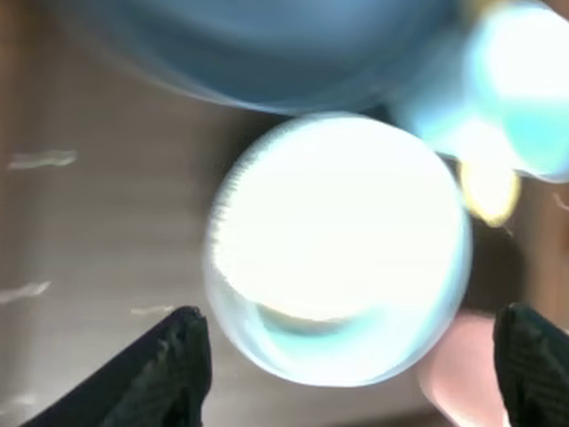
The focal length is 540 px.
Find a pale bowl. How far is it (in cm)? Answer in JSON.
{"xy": [335, 250], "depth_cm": 28.3}
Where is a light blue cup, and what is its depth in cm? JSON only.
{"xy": [533, 92], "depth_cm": 27.2}
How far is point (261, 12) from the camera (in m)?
0.27
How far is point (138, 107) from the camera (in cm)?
24.7
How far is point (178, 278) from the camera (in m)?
0.26
